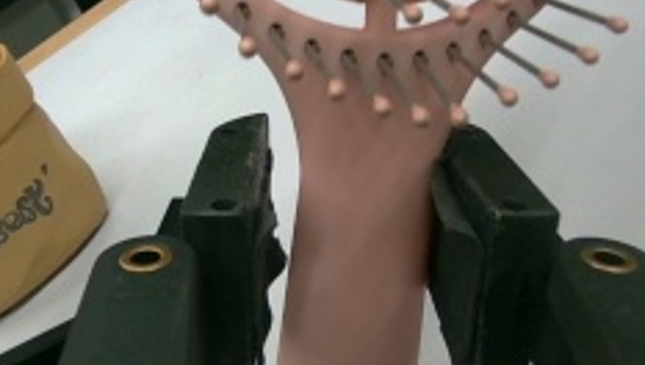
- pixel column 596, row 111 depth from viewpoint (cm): 21.6
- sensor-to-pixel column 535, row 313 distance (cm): 8.0
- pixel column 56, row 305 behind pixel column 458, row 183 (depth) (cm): 13.3
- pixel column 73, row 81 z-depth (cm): 38.3
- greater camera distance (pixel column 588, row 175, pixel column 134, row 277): pixel column 588, row 175
